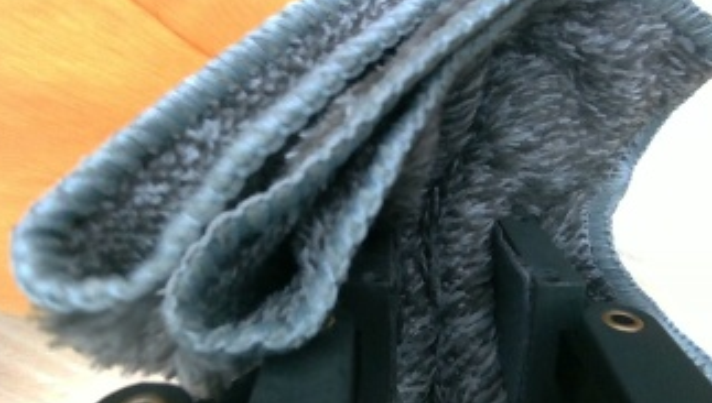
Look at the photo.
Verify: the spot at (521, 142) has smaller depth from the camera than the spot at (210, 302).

Nope

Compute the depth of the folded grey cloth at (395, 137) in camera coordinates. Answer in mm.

71 mm

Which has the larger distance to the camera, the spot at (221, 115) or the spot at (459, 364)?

The spot at (459, 364)

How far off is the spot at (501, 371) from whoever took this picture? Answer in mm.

87 mm

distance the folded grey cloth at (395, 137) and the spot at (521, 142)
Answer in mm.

40 mm

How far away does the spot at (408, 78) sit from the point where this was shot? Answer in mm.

71 mm

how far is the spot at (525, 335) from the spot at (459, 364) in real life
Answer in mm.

24 mm

